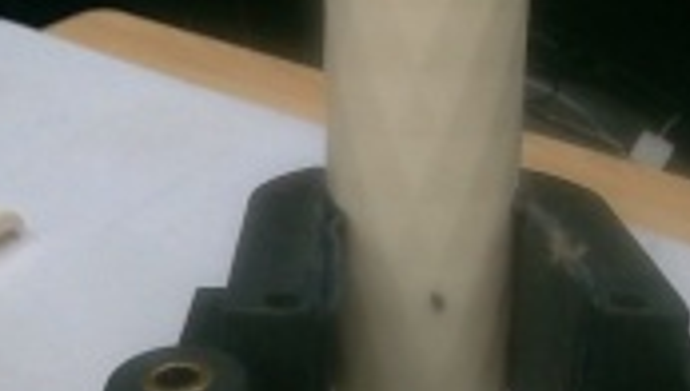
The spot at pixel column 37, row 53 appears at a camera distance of 62.6 centimeters.
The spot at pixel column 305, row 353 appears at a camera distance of 7.6 centimeters.
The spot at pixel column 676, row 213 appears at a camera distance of 48.1 centimeters.
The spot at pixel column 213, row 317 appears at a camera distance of 8.2 centimeters.
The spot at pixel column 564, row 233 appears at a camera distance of 8.8 centimeters.
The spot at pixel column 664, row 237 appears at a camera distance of 44.1 centimeters.
